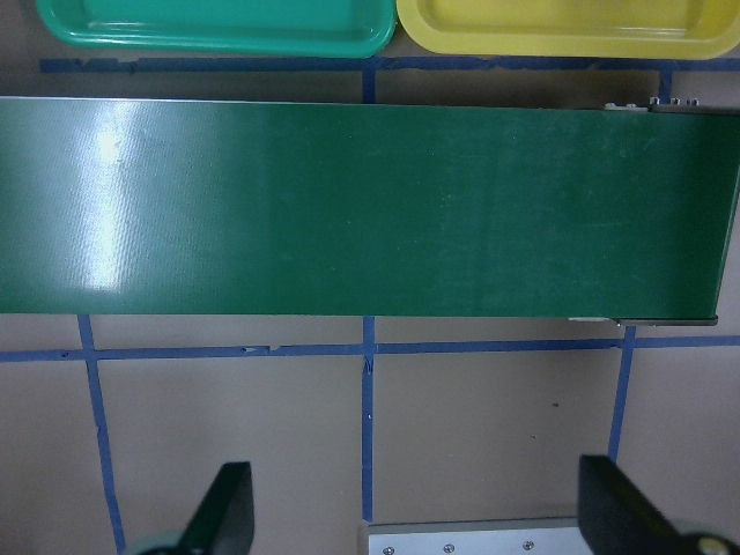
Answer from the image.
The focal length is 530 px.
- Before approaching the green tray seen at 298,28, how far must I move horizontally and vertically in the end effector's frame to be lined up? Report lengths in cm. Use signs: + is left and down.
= [6.8, -22.2]
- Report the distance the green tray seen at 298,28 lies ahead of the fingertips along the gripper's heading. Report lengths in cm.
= 26.2
